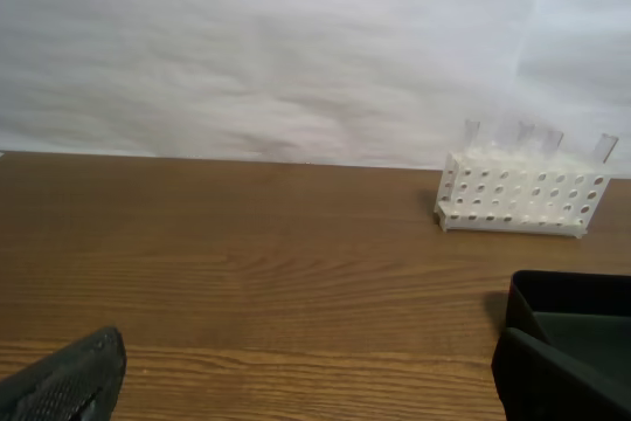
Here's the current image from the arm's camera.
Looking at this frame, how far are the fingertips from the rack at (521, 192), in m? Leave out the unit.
0.428

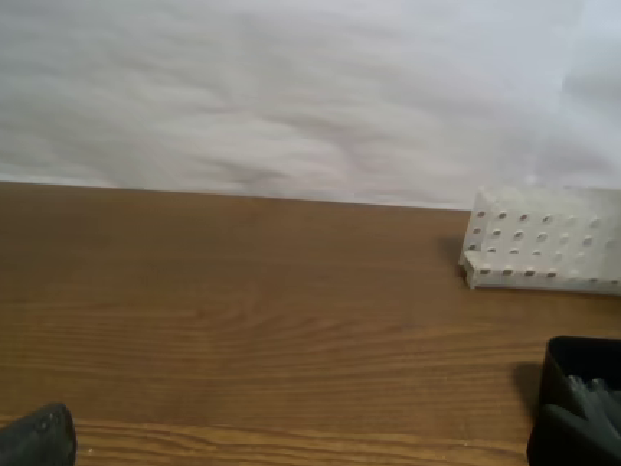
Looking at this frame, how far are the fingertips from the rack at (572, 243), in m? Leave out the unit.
0.432

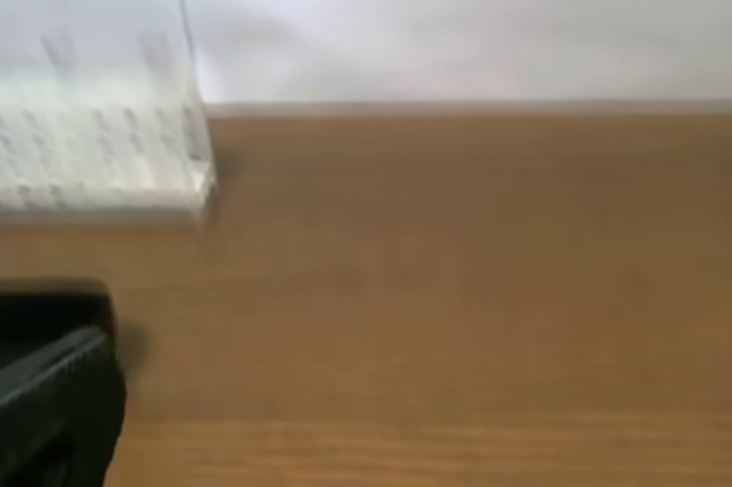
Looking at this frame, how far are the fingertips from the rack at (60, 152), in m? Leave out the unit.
0.432

